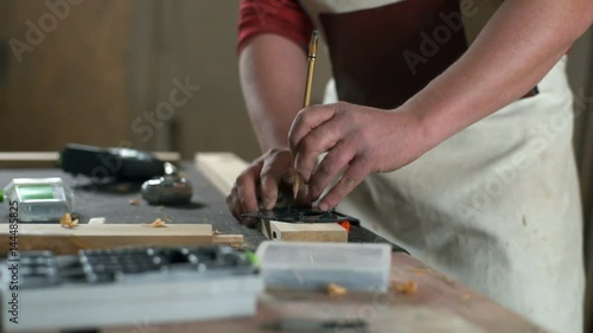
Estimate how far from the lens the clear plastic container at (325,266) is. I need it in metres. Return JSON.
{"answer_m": 0.93}
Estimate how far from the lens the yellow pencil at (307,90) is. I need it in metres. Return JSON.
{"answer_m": 1.16}
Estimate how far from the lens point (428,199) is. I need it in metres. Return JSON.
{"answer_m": 1.29}
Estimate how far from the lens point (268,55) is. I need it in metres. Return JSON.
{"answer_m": 1.39}
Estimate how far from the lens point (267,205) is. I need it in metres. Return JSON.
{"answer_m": 1.17}
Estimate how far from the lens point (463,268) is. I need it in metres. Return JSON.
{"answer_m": 1.25}
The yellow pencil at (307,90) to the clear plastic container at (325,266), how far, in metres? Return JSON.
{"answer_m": 0.28}
